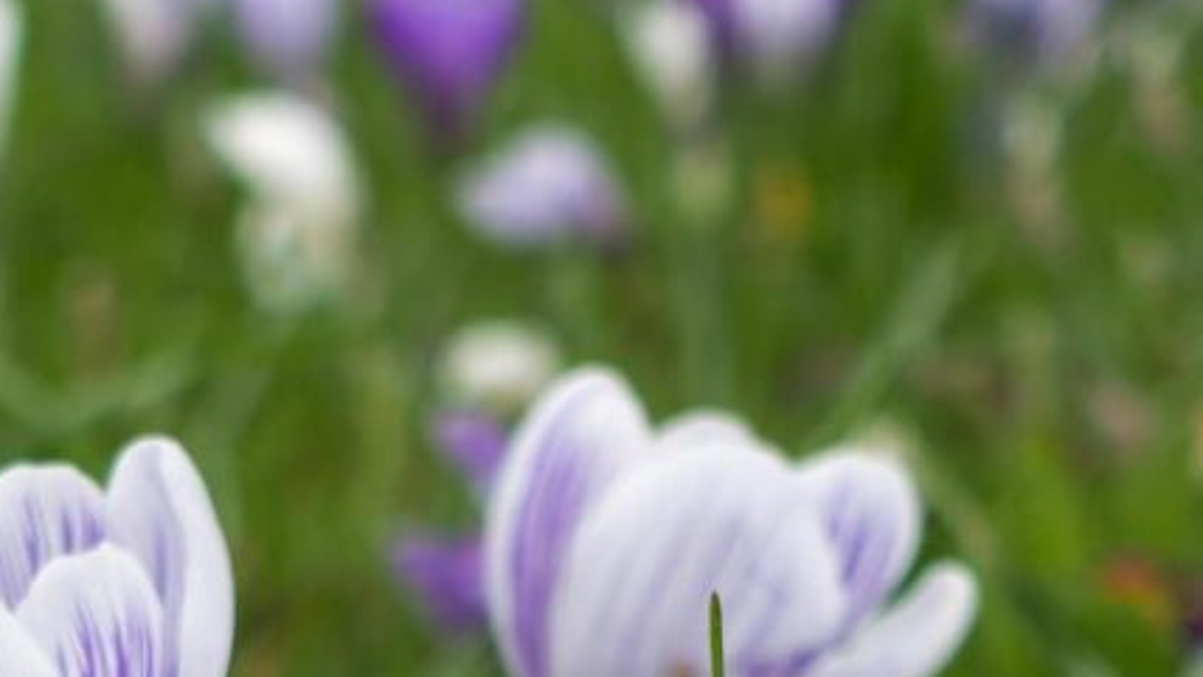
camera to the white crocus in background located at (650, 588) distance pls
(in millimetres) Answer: Approx. 412 mm.
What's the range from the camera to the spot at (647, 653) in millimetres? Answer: Approx. 414 mm.
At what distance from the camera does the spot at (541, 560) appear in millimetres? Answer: Approx. 429 mm.
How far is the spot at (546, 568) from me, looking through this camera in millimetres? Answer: Approx. 429 mm.
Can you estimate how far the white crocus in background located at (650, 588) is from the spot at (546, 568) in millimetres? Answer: Approx. 19 mm.
